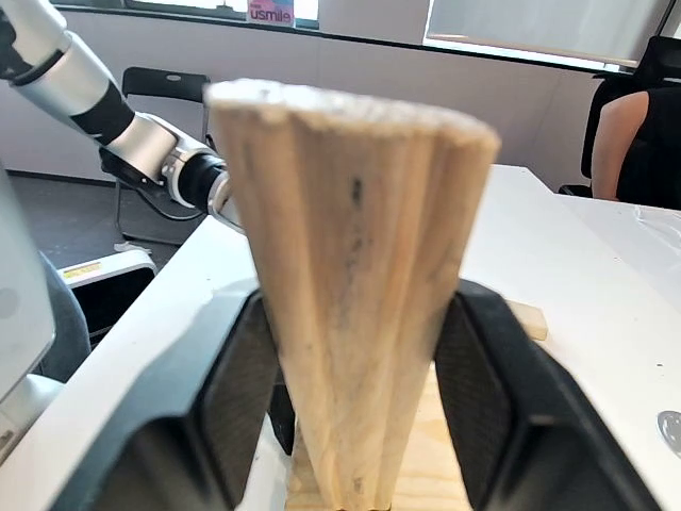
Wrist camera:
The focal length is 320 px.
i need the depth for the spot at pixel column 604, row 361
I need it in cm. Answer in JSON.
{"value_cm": 33}
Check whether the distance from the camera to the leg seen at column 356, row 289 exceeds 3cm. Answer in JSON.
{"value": true}
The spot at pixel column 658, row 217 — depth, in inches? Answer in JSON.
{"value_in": 24}
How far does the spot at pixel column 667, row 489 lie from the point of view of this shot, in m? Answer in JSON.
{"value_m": 0.23}
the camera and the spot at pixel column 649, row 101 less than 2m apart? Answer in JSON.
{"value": true}
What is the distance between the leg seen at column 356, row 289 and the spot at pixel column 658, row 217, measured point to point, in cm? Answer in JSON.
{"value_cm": 82}
